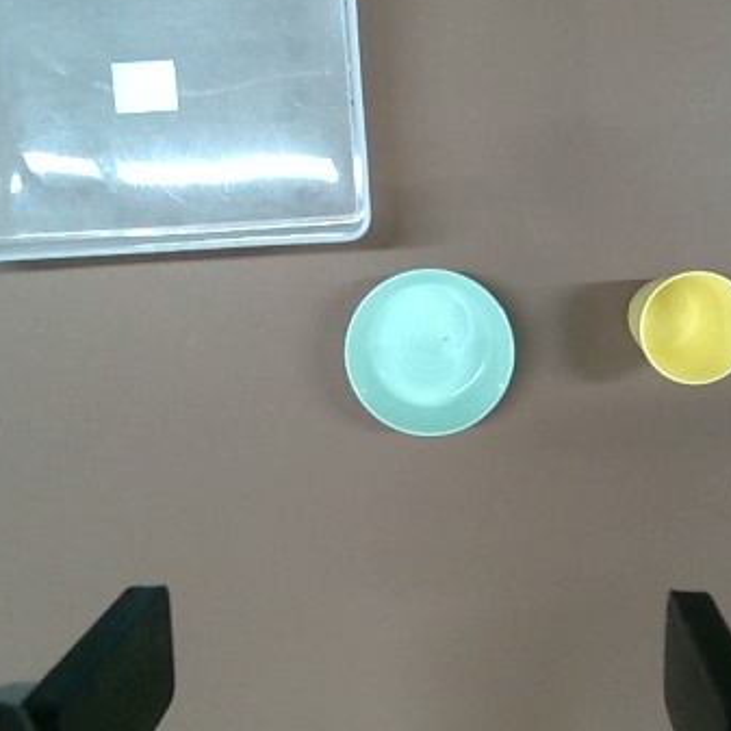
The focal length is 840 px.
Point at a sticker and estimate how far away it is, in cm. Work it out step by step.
Position in the image: (148, 83)
Edge pixels: (113, 87), (176, 87)
Size in the image = 176 - 113 = 63 px
Physical size ~ 4.5 cm
Depth = focal length * physical size / size in the image = 840 * 4.5 / 63 = 60.0 cm
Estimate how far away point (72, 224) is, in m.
0.615
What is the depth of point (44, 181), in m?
0.610
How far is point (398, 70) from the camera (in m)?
0.613
